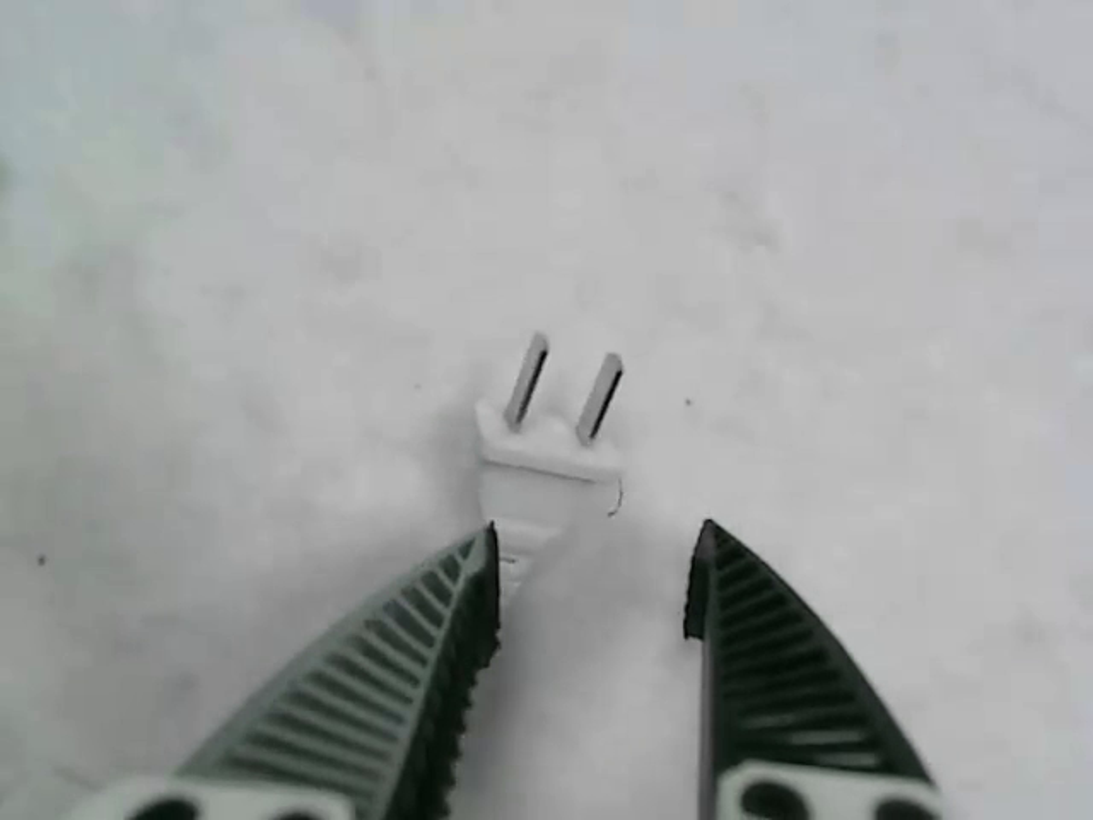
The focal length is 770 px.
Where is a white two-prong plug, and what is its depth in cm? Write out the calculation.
Location: (552, 474)
Edges: (481, 466), (621, 468)
Size in the image = √((621 - 481)² + (468 - 466)²) = 140 px
Real size ≈ 2.7 cm
Distance from the camera = focal length × real size / size in the image = 770 × 2.7 / 140 = 14.8 cm
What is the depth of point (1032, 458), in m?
0.145
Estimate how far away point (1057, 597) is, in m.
0.146
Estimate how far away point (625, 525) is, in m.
0.150
